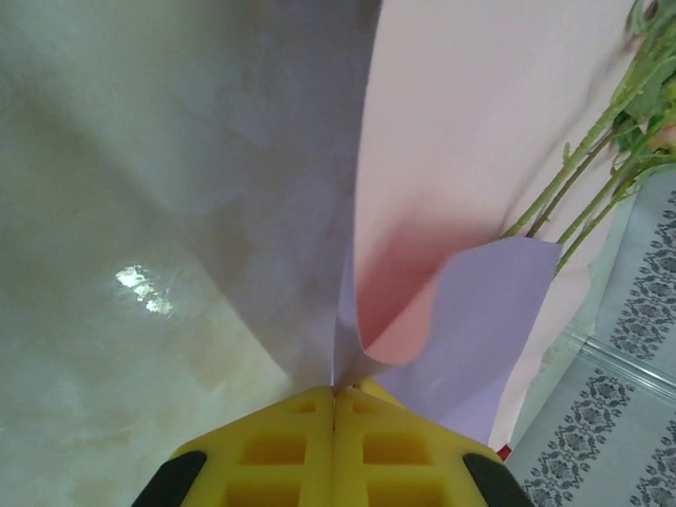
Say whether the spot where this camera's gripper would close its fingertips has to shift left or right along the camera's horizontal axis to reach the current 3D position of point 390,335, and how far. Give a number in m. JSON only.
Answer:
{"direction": "right", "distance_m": 0.027}

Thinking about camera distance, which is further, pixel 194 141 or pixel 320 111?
pixel 320 111

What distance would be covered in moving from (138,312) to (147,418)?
0.126 ft

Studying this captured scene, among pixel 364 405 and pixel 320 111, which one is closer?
pixel 364 405

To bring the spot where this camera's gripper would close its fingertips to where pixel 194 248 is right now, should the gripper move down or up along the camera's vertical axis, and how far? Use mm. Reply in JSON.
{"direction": "up", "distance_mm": 37}

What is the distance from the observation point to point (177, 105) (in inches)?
3.72

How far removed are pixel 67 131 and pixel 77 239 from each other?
0.076ft

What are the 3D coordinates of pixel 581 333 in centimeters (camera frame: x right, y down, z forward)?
(44.3, 13.5, 72.9)

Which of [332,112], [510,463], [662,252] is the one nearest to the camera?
[332,112]

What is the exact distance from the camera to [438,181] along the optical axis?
0.184m

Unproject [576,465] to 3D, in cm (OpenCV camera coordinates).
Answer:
(42.7, 36.3, 71.6)

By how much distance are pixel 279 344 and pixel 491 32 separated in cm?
15.1

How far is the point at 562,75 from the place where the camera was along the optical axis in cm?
23.0

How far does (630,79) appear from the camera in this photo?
0.300 meters

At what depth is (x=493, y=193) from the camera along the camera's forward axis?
9.00 inches

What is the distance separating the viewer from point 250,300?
135 millimetres

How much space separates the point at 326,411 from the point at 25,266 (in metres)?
0.069

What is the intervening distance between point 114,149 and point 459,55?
0.431 feet

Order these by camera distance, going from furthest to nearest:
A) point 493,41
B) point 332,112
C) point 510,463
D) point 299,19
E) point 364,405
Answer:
point 510,463
point 493,41
point 332,112
point 299,19
point 364,405

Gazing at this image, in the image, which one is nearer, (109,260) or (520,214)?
(109,260)

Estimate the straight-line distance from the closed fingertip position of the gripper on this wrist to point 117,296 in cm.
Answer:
6.0

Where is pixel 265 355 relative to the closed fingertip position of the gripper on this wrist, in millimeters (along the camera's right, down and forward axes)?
(-25, 1, 58)

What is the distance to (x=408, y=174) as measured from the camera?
16.7cm

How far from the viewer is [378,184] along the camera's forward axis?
156 mm

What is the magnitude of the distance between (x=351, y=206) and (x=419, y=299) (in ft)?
0.246

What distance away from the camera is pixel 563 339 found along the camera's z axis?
618 millimetres

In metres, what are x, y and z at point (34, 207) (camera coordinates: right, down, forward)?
(-0.060, -0.010, 0.083)
